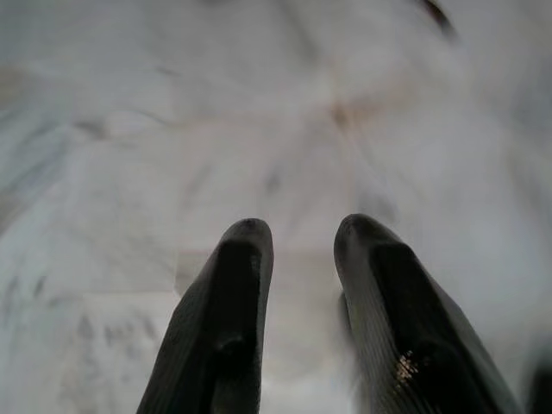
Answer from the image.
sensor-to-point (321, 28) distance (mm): 869
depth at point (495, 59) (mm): 833
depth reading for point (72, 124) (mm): 923
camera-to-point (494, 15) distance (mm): 847
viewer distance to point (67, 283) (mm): 840
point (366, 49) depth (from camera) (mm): 845
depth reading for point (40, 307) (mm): 841
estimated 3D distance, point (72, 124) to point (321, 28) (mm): 694
